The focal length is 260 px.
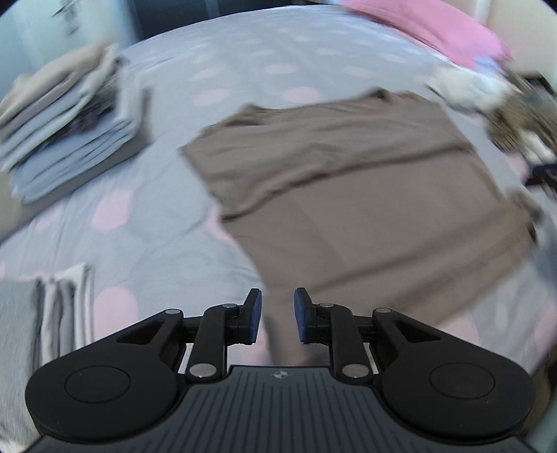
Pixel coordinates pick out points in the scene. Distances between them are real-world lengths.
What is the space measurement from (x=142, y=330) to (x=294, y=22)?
3.785 feet

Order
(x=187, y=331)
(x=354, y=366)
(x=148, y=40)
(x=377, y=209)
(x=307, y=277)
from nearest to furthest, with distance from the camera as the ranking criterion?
(x=354, y=366), (x=187, y=331), (x=307, y=277), (x=377, y=209), (x=148, y=40)

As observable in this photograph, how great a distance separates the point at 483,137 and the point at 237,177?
45.4cm

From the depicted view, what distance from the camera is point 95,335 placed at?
215 millimetres

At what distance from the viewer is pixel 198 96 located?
0.451 meters

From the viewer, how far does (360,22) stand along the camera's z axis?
82.2 cm

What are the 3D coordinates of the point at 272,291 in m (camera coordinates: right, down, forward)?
(-0.009, 0.052, 0.240)

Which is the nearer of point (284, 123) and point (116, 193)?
point (116, 193)

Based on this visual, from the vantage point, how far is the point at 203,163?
321 mm

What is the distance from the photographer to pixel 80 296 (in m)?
0.223

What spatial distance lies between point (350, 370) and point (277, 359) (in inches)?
6.42

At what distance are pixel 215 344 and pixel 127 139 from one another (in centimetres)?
37.9

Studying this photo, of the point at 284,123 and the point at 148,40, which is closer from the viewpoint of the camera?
the point at 284,123

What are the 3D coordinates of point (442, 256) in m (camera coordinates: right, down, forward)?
(0.174, 0.023, 0.245)

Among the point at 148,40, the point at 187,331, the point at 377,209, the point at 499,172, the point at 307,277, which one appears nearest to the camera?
the point at 187,331

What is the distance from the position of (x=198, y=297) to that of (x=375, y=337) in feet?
0.627

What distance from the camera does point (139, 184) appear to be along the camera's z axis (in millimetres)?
324

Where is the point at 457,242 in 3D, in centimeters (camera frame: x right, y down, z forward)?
(20.3, 0.8, 25.3)

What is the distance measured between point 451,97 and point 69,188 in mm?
732

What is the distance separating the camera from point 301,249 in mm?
259

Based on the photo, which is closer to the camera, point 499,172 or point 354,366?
point 354,366

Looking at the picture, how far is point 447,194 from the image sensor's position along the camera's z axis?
0.288m

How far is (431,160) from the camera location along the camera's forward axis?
32.2 centimetres
